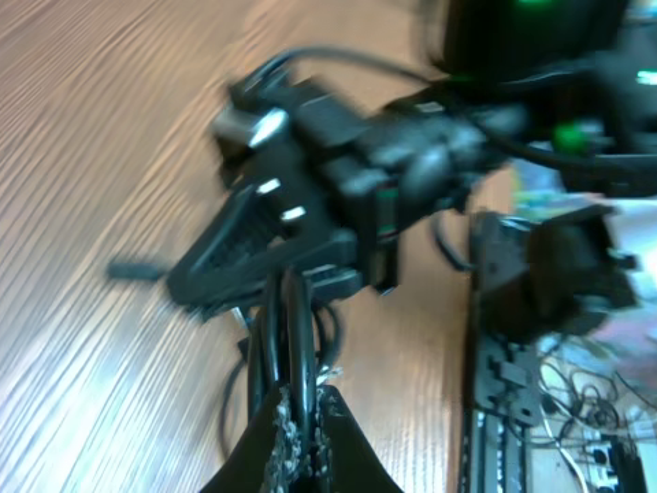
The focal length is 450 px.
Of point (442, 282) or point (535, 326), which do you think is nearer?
point (535, 326)

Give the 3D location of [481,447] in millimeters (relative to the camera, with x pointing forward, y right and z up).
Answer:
(390, 133, -175)

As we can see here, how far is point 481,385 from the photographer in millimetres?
409

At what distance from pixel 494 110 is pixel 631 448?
1734 millimetres

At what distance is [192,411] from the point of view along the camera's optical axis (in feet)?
1.124

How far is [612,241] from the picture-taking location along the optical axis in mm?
337

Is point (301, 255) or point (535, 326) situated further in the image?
point (535, 326)

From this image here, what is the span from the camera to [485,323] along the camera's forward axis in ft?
1.453

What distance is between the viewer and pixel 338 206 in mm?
180

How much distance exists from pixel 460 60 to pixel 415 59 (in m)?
0.560

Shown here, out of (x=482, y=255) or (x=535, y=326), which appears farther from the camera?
(x=482, y=255)

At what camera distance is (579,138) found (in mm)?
208

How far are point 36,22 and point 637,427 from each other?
74.94 inches

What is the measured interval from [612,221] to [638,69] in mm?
168

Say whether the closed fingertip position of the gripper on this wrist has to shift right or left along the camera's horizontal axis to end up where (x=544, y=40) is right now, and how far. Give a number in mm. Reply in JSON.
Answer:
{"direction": "right", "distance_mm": 90}

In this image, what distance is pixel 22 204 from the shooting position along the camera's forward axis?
37.9 cm

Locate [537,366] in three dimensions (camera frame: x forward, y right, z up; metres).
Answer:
(0.440, 0.203, -0.117)

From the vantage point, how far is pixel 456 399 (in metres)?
0.425

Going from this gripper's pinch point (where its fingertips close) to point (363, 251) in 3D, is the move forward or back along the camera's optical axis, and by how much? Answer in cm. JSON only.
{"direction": "forward", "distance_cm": 9.4}

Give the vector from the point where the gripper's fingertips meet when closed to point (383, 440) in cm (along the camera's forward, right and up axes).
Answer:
(28.7, 5.2, -13.2)

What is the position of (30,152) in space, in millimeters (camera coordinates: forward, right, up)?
(407, -281, 89)

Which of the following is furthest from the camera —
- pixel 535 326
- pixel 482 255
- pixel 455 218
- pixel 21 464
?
pixel 455 218

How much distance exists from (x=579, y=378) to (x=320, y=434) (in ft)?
5.920

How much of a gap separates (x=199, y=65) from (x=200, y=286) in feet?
1.455

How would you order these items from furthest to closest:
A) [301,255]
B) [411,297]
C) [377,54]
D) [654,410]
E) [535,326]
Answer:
[654,410] > [377,54] > [411,297] > [535,326] > [301,255]

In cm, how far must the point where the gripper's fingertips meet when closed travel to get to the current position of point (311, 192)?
10.9

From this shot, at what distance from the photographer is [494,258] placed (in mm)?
510
